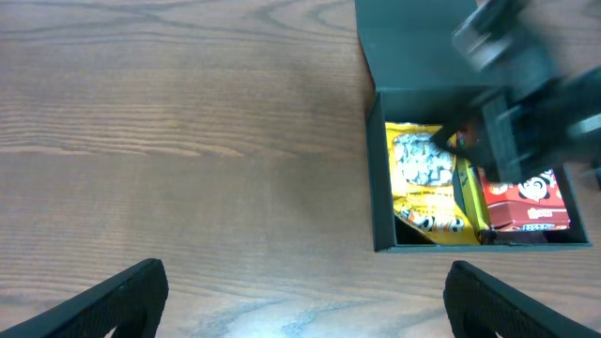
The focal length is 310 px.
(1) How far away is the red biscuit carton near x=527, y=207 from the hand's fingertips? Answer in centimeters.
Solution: 31.3cm
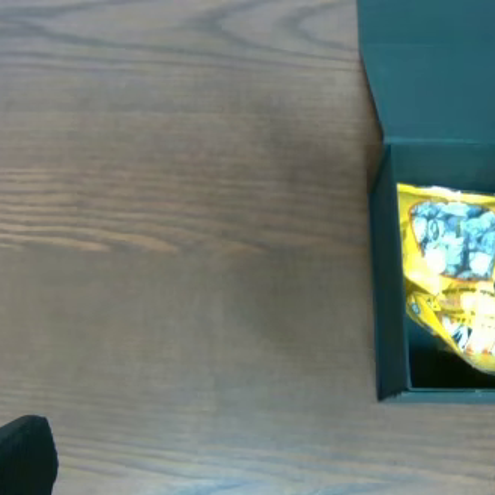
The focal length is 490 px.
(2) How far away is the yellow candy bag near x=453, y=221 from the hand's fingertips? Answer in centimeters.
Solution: 33.1cm
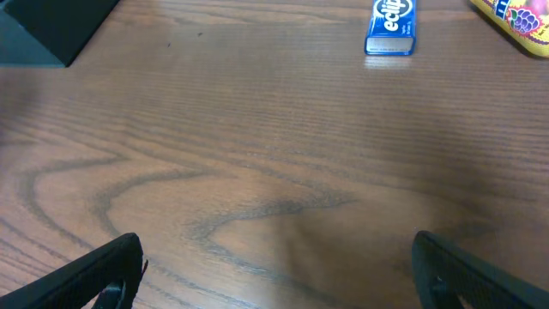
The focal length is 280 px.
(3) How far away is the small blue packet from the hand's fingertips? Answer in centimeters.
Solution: 21.0cm
